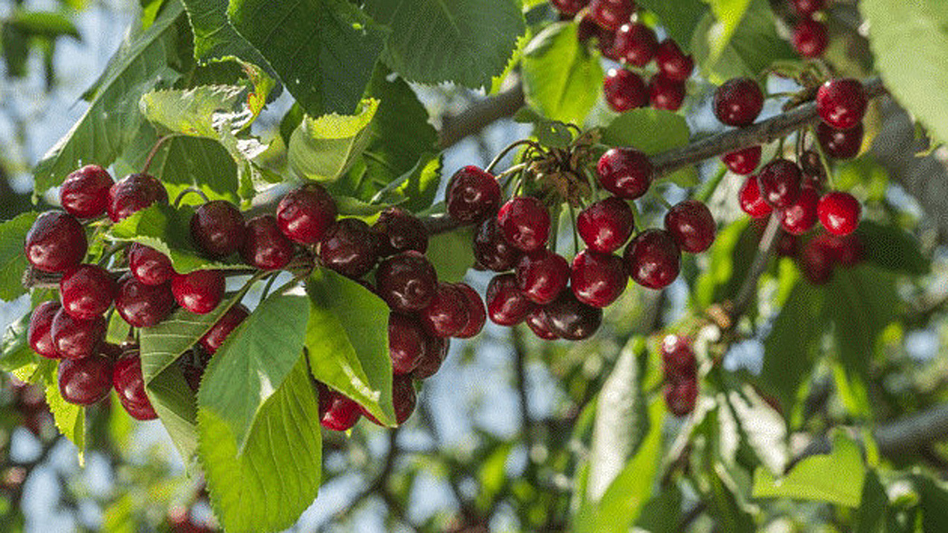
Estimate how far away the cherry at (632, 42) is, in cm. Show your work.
Edge pixels: (612, 44), (658, 44)
Real size ≈ 2.1 cm
Apparent size = 658 - 612 = 46 px
Focal length ≈ 3590 px
Depth = focal length · real size / apparent size = 3590 · 2.1 / 46 = 163.9 cm
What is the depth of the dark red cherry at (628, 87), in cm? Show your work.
Edge pixels: (602, 90), (648, 90)
Real size ≈ 2.2 cm
Apparent size = 648 - 602 = 46 px
Depth = focal length · real size / apparent size = 3590 · 2.2 / 46 = 171.7 cm
